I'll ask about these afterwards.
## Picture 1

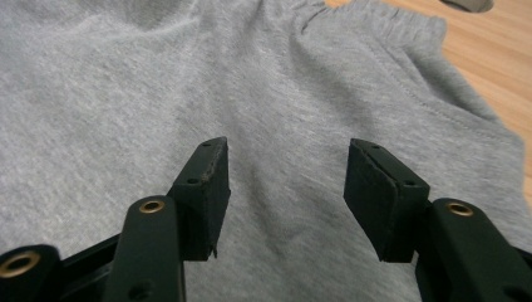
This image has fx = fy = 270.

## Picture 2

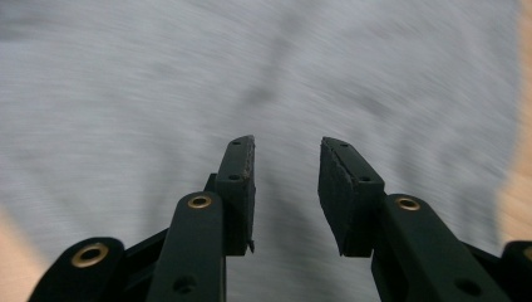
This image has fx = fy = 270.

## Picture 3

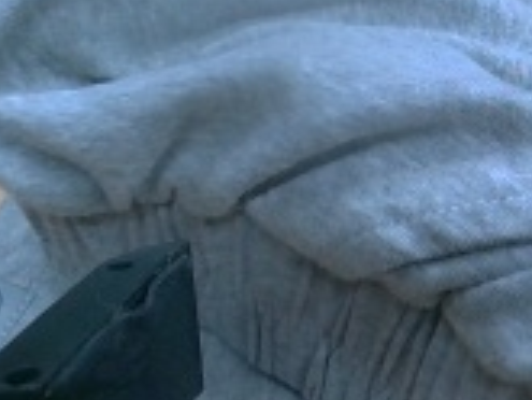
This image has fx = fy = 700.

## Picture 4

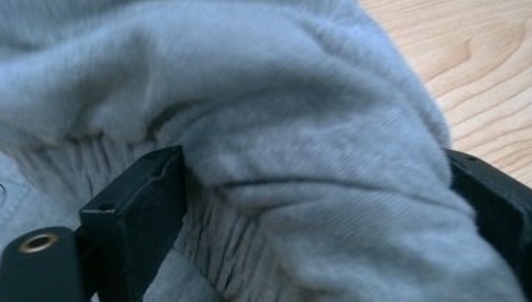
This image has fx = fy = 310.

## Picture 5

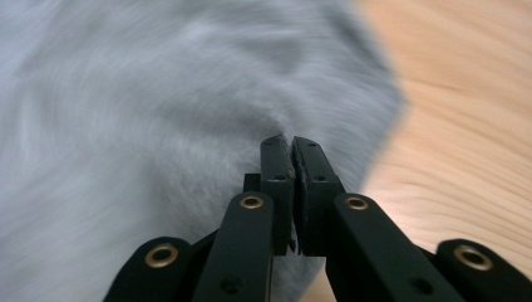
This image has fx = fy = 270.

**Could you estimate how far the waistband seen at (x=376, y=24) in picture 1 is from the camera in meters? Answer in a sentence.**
The waistband seen at (x=376, y=24) in picture 1 sits 0.201 m from the camera.

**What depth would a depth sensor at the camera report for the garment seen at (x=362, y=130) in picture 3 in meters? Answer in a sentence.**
The camera sees the garment seen at (x=362, y=130) in picture 3 at a depth of 0.104 m.

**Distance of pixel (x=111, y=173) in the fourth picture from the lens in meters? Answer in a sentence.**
Pixel (x=111, y=173) in the fourth picture sits 0.112 m from the camera.

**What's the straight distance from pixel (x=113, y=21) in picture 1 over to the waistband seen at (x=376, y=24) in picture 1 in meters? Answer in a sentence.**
Pixel (x=113, y=21) in picture 1 and the waistband seen at (x=376, y=24) in picture 1 sit about 0.188 m from each other.

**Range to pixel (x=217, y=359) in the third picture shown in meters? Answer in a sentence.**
The depth at pixel (x=217, y=359) in the third picture shown is 0.171 m.

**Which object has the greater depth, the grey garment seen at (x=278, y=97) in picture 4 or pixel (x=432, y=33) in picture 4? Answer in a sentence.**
Between the grey garment seen at (x=278, y=97) in picture 4 and pixel (x=432, y=33) in picture 4, the one lying at greater depth is pixel (x=432, y=33) in picture 4.

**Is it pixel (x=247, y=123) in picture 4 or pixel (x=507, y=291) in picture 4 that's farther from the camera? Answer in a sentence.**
Checking pixel (x=247, y=123) in picture 4 against pixel (x=507, y=291) in picture 4, the farther from the camera turns out to be pixel (x=247, y=123) in picture 4.

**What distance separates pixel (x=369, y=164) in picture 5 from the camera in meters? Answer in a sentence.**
The camera's distance to pixel (x=369, y=164) in picture 5 comes out to 0.120 m.

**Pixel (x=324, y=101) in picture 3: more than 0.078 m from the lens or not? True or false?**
True.

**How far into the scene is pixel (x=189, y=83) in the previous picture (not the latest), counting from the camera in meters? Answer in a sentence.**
The range from the camera to pixel (x=189, y=83) in the previous picture (not the latest) is 0.084 m.

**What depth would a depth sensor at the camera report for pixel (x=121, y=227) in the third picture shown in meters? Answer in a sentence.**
The camera is separated from pixel (x=121, y=227) in the third picture shown by 0.151 m.

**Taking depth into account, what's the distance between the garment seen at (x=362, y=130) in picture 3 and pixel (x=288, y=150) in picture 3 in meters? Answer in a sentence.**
The segment joining the garment seen at (x=362, y=130) in picture 3 and pixel (x=288, y=150) in picture 3 has a length of 0.013 m.

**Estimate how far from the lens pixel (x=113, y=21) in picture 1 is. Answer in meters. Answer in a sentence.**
Along the camera's viewing axis, pixel (x=113, y=21) in picture 1 is 0.187 m out.

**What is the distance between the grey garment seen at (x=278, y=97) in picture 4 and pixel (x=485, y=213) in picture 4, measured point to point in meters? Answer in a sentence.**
The 3D distance between the grey garment seen at (x=278, y=97) in picture 4 and pixel (x=485, y=213) in picture 4 comes to 0.056 m.

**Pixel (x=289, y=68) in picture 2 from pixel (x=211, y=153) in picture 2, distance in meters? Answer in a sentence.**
The real-world distance between pixel (x=289, y=68) in picture 2 and pixel (x=211, y=153) in picture 2 is approximately 0.082 m.

